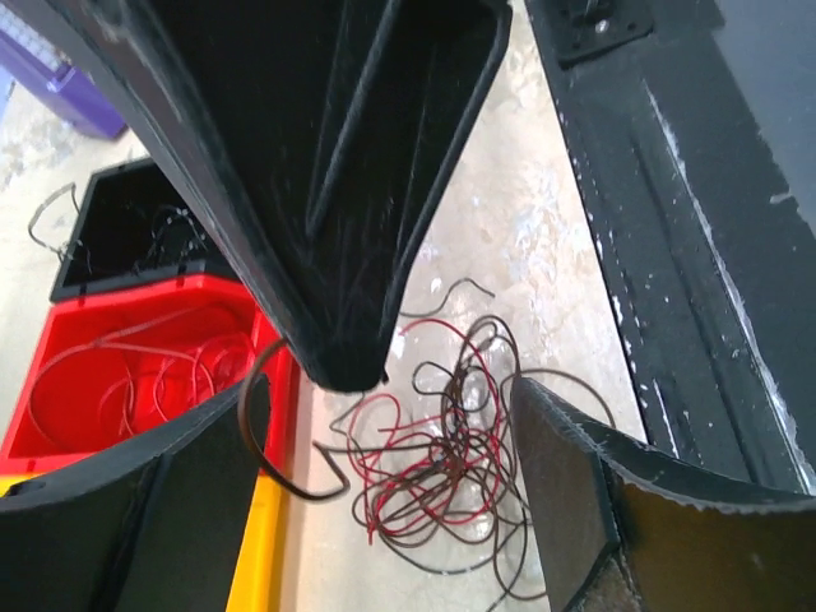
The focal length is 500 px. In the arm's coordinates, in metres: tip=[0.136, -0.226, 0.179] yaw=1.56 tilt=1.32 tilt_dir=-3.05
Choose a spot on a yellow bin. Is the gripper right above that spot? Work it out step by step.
Yellow bin: pixel (259, 570)
Going straight down, the gripper lands at: (388, 392)
Offset right in the picture ≈ -0.135 m
Offset up in the picture ≈ -0.051 m
Picture right, in the arm's axes = (cos(yaw), sin(yaw)) = (cos(1.56), sin(1.56)) = (0.011, 1.000)
Picture up, in the arm's axes = (-sin(yaw), cos(yaw)) = (-1.000, 0.011)
Move = offset right × picture right + offset up × picture up = -0.135 × (0.011, 1.000) + (-0.051) × (-1.000, 0.011) = (0.050, -0.136) m
Goal = tip + move = (0.136, -0.226) + (0.050, -0.136) = (0.186, -0.362) m
Distance to move = √(0.050² + (-0.136)²) = 0.145 m
Lined up (within 0.02 m)? 0.145 ≥ 0.02, so no
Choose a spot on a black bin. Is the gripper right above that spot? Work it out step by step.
Black bin: pixel (137, 236)
Going straight down, the gripper lands at: (388, 392)
Offset right in the picture ≈ -0.296 m
Offset up in the picture ≈ 0.206 m
Picture right, in the arm's axes = (cos(yaw), sin(yaw)) = (cos(1.56), sin(1.56)) = (0.011, 1.000)
Picture up, in the arm's axes = (-sin(yaw), cos(yaw)) = (-1.000, 0.011)
Move = offset right × picture right + offset up × picture up = -0.296 × (0.011, 1.000) + 0.206 × (-1.000, 0.011) = (-0.209, -0.294) m
Goal = tip + move = (0.136, -0.226) + (-0.209, -0.294) = (-0.073, -0.520) m
Distance to move = √((-0.209)² + (-0.294)²) = 0.361 m
Lined up (within 0.02 m)? 0.361 ≥ 0.02, so no
